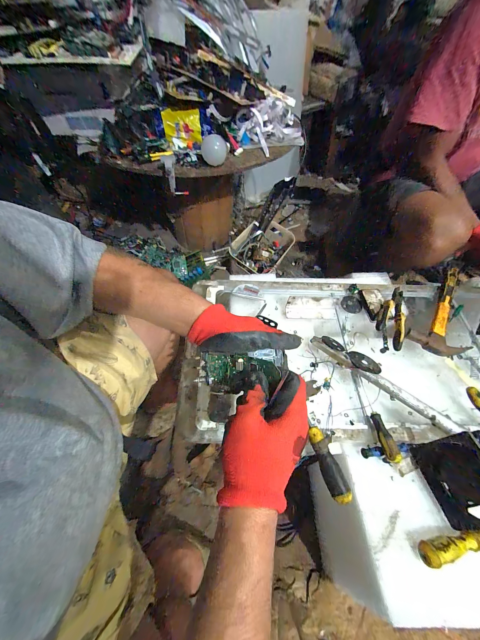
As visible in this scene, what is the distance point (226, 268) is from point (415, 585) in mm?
987

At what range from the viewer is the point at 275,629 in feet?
1.601

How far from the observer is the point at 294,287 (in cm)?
62.1

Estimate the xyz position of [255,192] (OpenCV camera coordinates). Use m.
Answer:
(0.095, -0.776, 1.354)

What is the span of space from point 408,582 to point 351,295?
1.757ft

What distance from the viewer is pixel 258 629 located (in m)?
0.146

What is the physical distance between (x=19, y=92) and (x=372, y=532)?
4.089 ft

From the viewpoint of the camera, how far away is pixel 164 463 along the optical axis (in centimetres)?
62.6

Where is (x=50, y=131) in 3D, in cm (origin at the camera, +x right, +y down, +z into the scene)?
(-55.9, -55.6, 65.3)

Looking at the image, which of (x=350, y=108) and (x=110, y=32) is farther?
(x=350, y=108)

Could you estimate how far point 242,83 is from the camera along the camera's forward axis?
0.616m

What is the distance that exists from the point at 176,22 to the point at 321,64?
967 mm

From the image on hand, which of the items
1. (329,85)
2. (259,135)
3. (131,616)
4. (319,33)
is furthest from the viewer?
(329,85)

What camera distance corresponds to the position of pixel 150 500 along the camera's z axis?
0.583 metres

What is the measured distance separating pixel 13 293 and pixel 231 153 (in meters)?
0.608

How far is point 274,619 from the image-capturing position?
492 millimetres

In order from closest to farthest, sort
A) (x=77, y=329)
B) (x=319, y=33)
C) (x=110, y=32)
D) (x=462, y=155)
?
(x=77, y=329) → (x=110, y=32) → (x=462, y=155) → (x=319, y=33)

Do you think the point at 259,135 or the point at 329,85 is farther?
the point at 329,85

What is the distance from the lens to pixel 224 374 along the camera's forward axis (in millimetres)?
296

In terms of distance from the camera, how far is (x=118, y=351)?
377mm

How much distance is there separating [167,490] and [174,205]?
975mm

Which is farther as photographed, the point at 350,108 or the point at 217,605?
the point at 350,108

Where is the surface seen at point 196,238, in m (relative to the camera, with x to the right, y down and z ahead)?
(-0.200, -0.373, 1.017)
